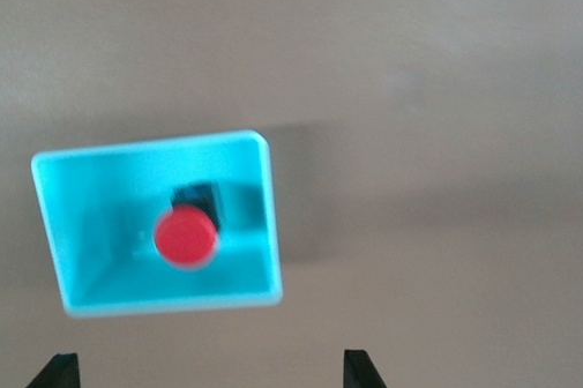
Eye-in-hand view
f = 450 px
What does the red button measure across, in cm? I'd say 3.9 centimetres.
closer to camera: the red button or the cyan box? The red button is the nearer one.
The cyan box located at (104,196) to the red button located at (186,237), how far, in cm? Somewhere around 10.1 centimetres.
